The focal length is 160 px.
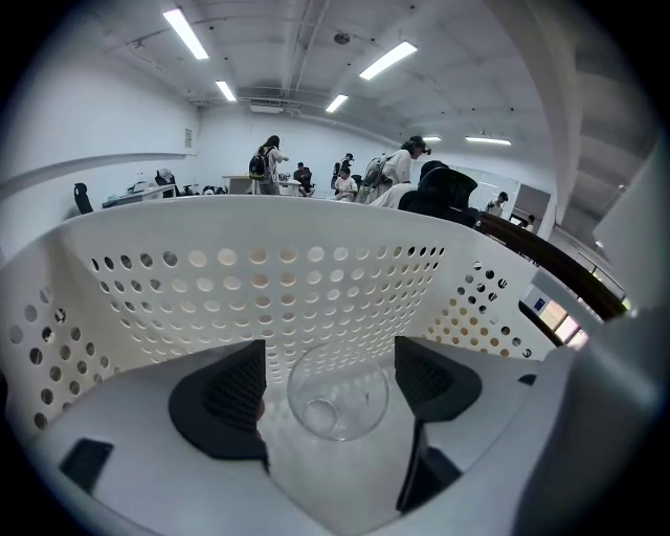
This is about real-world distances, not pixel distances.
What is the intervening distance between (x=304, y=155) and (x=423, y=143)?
4.60 m

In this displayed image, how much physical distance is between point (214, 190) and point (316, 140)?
145.54 inches

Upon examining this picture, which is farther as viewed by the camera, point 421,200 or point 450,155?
point 450,155

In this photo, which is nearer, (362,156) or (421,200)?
(421,200)

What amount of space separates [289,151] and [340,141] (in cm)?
184.0

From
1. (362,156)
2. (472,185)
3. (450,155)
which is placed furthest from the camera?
(362,156)

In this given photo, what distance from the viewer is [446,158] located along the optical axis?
414.3cm

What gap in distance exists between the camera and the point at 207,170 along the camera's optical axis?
399.5cm

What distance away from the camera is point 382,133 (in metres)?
4.80

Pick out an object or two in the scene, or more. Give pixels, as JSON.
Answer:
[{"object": "clear cup", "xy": [338, 394]}]

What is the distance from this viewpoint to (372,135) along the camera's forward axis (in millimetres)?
4923

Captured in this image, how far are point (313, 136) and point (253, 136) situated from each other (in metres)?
1.97

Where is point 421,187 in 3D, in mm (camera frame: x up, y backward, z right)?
(374, -670, 426)

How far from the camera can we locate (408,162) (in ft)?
4.54

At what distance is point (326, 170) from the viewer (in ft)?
17.05

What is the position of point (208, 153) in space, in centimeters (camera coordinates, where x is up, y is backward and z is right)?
(364.9, -373.6, -407.7)

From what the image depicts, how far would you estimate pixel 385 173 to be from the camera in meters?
1.47

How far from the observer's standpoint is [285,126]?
4077 millimetres
